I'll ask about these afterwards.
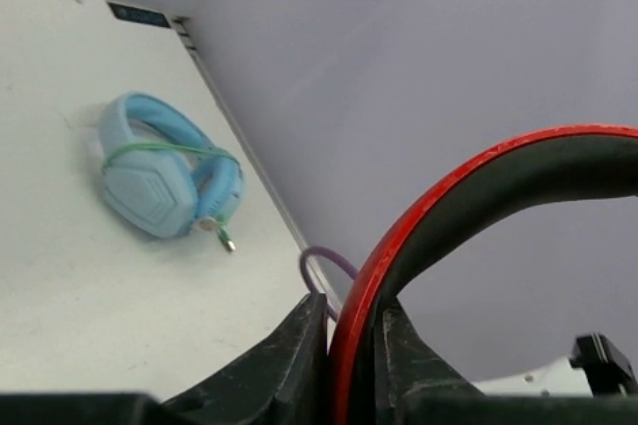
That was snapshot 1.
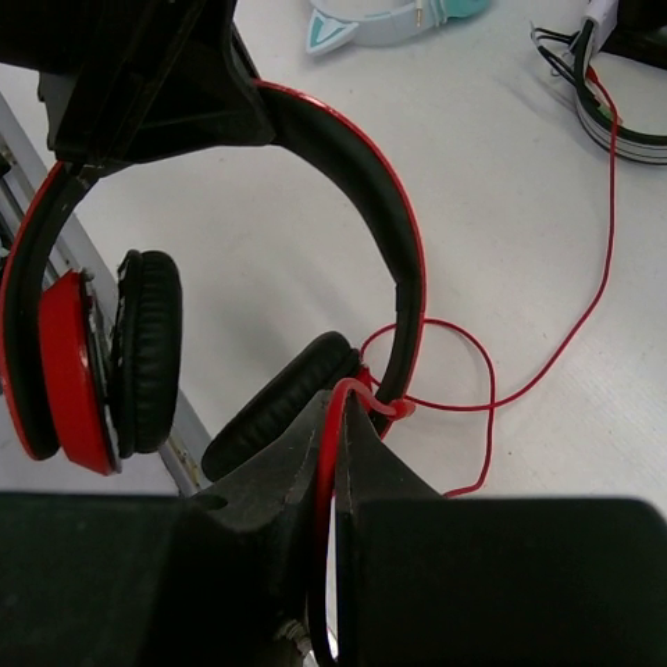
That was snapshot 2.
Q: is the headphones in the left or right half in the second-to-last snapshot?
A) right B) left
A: B) left
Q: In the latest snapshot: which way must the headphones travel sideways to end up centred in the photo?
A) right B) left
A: A) right
